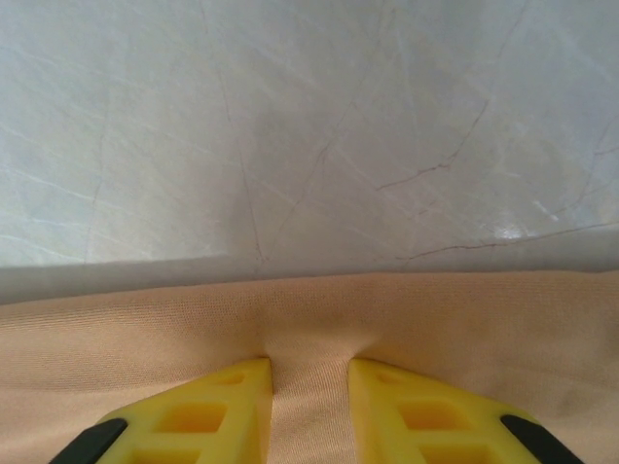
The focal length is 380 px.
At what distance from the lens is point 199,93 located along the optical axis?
65 mm

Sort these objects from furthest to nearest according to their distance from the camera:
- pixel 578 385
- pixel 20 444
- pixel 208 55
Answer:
pixel 20 444 > pixel 578 385 > pixel 208 55

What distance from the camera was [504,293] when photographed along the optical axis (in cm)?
7.4

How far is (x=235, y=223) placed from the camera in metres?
0.076

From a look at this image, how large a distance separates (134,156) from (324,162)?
0.119ft

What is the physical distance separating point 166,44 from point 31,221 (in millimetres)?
53

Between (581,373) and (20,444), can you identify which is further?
(20,444)

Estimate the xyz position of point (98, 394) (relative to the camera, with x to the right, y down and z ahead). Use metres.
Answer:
(-0.055, 0.043, 0.099)

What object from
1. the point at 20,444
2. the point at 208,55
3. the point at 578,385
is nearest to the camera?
the point at 208,55

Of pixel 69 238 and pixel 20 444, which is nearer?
pixel 69 238

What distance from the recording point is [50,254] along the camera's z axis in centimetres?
8.8

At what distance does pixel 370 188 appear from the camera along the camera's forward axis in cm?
6.9

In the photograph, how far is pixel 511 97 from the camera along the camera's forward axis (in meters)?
0.058

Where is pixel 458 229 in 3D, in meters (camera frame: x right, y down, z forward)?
(0.027, -0.001, 0.070)

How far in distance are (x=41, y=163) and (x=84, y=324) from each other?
0.038m

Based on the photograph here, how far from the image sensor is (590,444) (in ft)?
0.297

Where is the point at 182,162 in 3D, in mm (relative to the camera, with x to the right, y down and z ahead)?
(-24, -13, 71)

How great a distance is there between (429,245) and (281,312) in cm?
3.4

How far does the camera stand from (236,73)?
0.062 meters

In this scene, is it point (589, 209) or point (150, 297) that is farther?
point (150, 297)

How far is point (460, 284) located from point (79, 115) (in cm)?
7.9

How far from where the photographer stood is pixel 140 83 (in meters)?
0.065

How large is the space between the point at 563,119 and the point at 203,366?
87 millimetres
